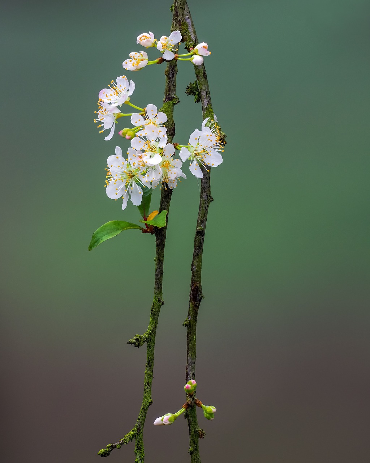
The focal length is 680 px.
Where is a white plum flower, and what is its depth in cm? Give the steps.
Position in the image: (123, 179)
Opposite edges: (115, 147), (134, 205)
Span in pixels = sqrt((134 - 115)**2 + (205 - 147)**2) = 61 px
True span ~ 2.5 cm
Depth = focal length * true span / span in pixels = 680 * 2.5 / 61 = 27.9 cm
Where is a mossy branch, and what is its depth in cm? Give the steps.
Position in the image: (158, 284)
Opposite edges: (136, 462), (175, 62)
Span in pixels = sqrt((175 - 136)**2 + (462 - 62)**2) = 402 px
True span ~ 16.3 cm
Depth = focal length * true span / span in pixels = 680 * 16.3 / 402 = 27.6 cm
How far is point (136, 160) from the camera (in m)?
0.277
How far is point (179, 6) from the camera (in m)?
0.302
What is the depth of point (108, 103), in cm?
28.8
